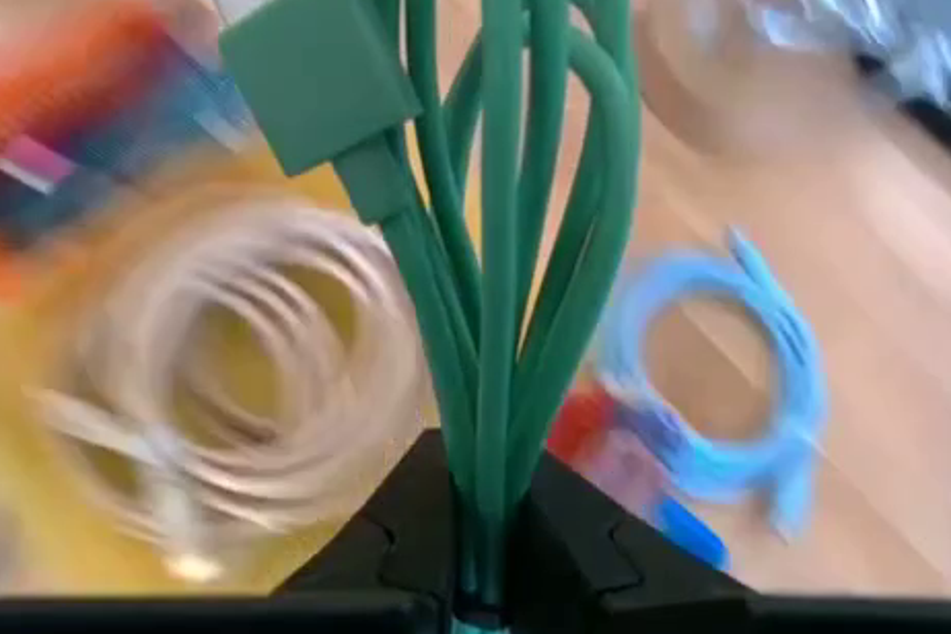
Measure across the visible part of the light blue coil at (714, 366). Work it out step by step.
Real span ~ 16.3 cm
Opposite edges: (647, 267), (810, 507)
Apparent span = sqrt((810 - 647)**2 + (507 - 267)**2) = 290 px
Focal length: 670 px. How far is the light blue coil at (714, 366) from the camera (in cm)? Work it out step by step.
Distance = focal length * real span / apparent span = 670 * 16.3 / 290 = 37.7 cm
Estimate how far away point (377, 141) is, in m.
0.08
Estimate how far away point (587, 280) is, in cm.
8.3
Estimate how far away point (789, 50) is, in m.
0.43
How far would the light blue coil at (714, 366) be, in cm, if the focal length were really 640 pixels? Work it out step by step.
Distance = focal length * real span / apparent span = 640 * 16.3 / 290 = 36.0 cm
